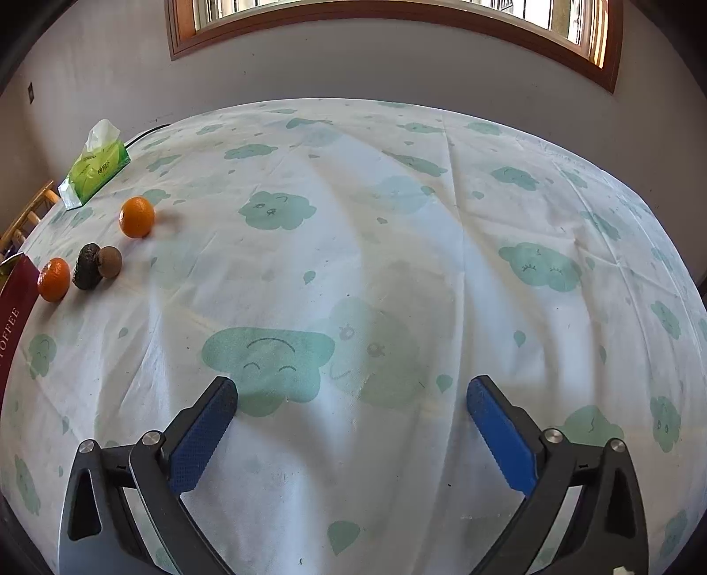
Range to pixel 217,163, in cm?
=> Maybe 25.2 cm.
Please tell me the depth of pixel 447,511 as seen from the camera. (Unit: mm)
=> Pixel 447,511 sits about 79 mm away.
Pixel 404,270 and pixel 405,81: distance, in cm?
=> Looks like 76.7 cm.
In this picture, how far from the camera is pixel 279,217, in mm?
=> Roughly 181 mm from the viewpoint.
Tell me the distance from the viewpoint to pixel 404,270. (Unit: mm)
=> 149 mm from the camera.
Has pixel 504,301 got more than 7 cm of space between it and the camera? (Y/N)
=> Y
